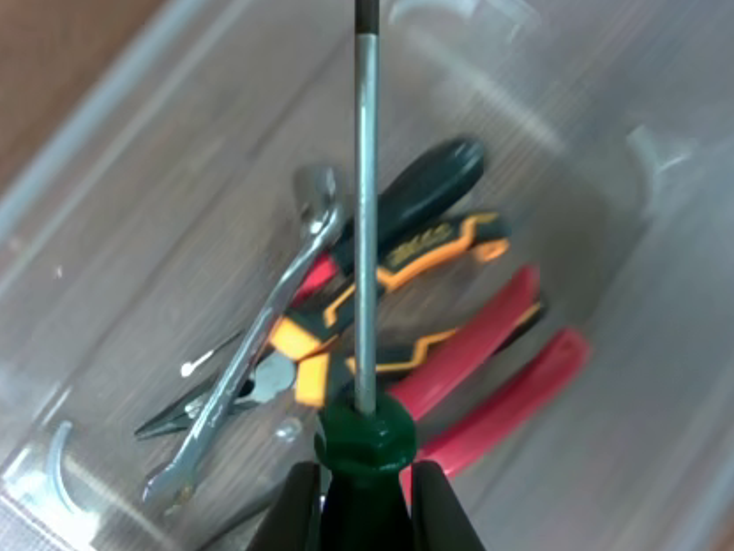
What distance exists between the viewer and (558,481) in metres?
0.238

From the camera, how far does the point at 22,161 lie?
23.1 cm

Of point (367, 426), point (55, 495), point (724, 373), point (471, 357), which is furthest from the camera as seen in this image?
point (724, 373)

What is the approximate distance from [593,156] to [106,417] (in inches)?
9.11

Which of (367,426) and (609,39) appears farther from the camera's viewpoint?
(609,39)

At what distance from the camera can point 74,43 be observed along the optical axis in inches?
9.35

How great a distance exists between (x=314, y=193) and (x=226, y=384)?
0.258 feet

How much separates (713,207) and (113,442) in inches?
10.83

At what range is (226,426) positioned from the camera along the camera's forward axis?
22.6 centimetres

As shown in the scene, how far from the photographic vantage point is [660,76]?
0.260 m

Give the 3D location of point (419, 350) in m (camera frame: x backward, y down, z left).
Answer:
(-0.216, 0.028, -0.020)

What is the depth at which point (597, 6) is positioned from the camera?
0.261 m

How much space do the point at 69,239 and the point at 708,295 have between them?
273 mm

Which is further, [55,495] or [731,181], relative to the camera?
[731,181]

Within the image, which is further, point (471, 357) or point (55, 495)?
point (55, 495)

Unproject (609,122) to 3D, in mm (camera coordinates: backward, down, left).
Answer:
(-255, -68, -108)

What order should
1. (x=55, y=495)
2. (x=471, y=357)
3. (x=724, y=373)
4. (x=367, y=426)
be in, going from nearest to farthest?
(x=367, y=426), (x=471, y=357), (x=55, y=495), (x=724, y=373)

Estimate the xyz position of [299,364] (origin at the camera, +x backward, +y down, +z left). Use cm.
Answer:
(-21.6, 3.4, 2.6)

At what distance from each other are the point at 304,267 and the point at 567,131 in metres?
0.132

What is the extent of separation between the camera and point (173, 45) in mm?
241

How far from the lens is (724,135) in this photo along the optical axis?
0.260 meters

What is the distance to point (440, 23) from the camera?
25.2 centimetres

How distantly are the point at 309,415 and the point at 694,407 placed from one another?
167mm
